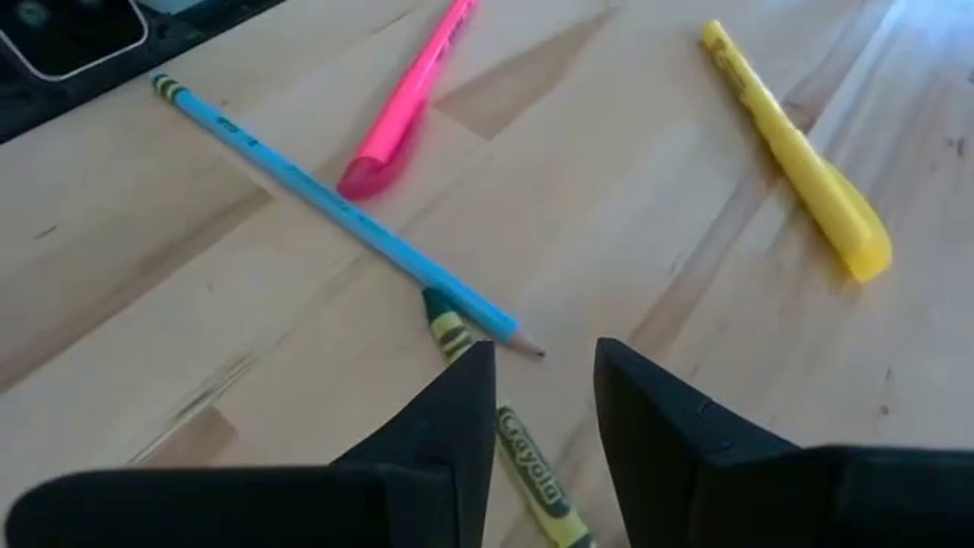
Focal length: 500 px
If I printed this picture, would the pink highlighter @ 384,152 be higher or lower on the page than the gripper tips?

higher

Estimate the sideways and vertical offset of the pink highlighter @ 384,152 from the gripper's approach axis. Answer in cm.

5 centimeters to the left, 4 centimeters up

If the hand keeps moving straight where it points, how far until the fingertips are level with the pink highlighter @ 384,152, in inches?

about 3 inches

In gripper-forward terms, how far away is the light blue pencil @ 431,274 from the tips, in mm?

about 50 millimeters

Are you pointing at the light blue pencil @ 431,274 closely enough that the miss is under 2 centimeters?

no

